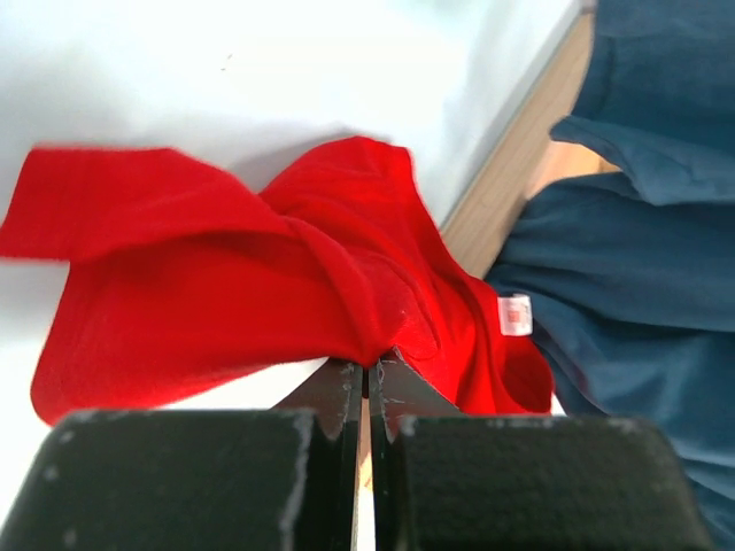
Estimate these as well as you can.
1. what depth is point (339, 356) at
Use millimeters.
112
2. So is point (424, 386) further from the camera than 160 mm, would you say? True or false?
false
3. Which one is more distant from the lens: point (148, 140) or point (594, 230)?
point (594, 230)
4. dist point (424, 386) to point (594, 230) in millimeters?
293
